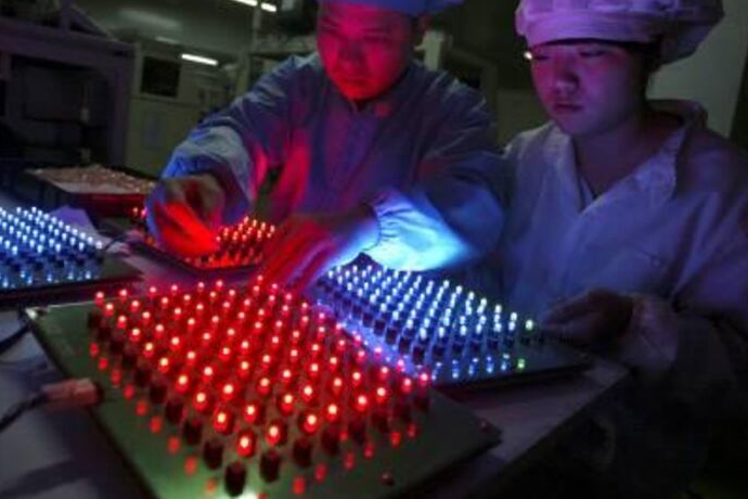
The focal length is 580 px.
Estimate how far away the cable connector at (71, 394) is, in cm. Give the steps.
Edges: (44, 396), (100, 391)
Physical span ~ 4.9 cm
Span in the image = sqrt((100 - 44)**2 + (396 - 391)**2) = 56 px
Distance = focal length * physical span / span in the image = 580 * 4.9 / 56 = 50.8 cm
